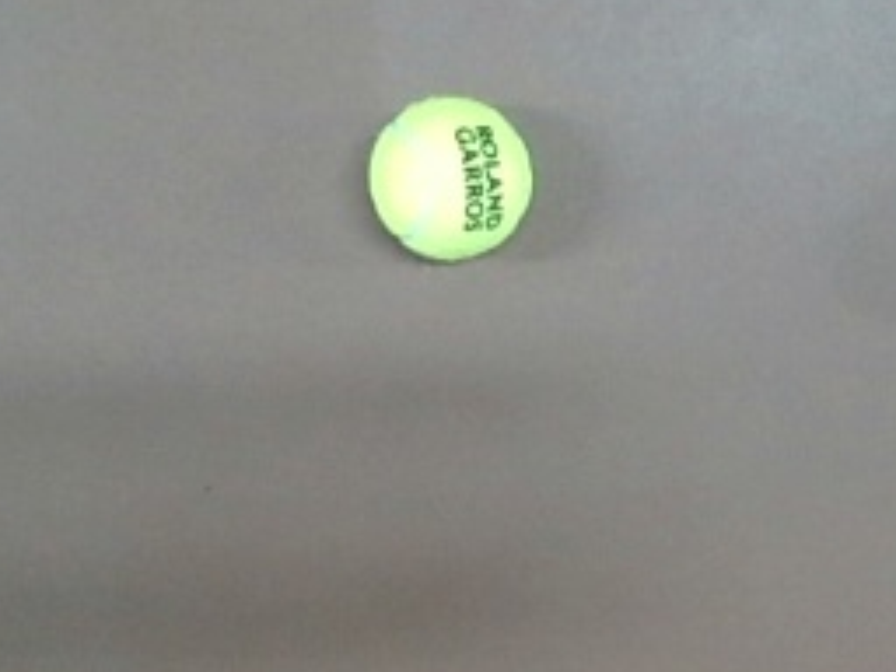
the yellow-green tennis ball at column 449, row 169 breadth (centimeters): 6.6
